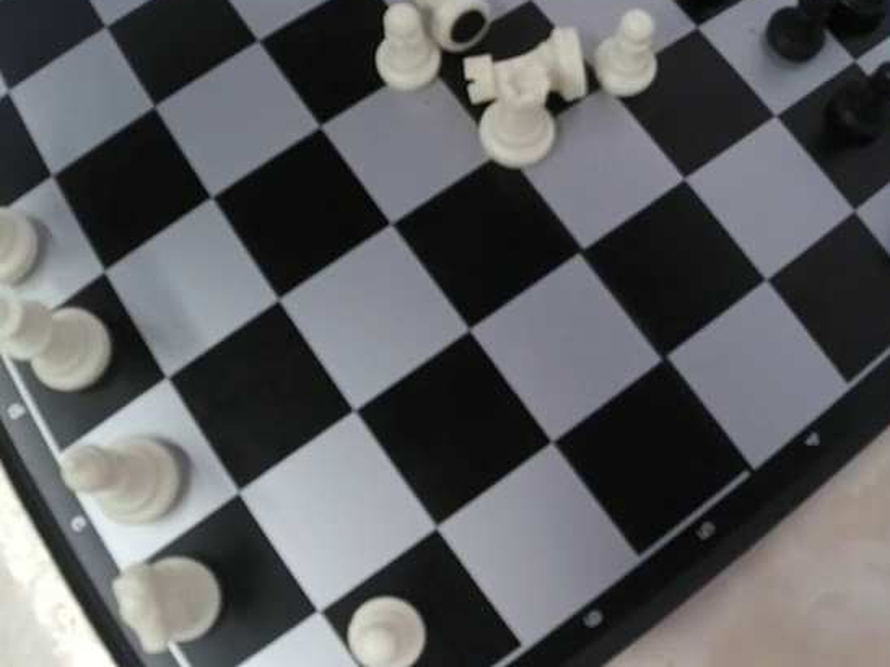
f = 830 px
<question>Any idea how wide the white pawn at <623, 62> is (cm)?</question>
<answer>1.4 cm</answer>
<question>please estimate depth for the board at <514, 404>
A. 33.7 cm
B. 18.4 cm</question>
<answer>B. 18.4 cm</answer>
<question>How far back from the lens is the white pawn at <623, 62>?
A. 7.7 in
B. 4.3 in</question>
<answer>A. 7.7 in</answer>
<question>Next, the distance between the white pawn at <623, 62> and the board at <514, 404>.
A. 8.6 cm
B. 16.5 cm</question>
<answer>A. 8.6 cm</answer>
